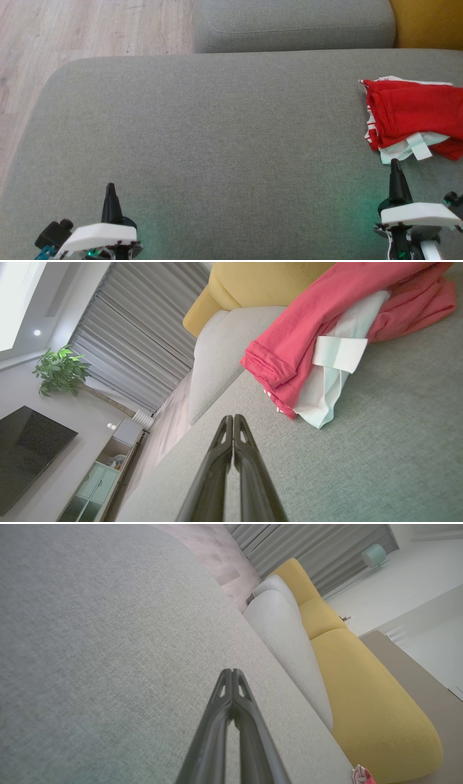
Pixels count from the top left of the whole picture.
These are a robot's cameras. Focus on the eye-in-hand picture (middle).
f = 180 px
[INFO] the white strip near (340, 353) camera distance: 0.15 m
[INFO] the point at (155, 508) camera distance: 0.33 m
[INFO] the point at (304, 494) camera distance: 0.15 m
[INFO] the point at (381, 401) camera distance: 0.14 m
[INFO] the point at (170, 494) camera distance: 0.32 m
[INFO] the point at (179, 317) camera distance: 3.28 m
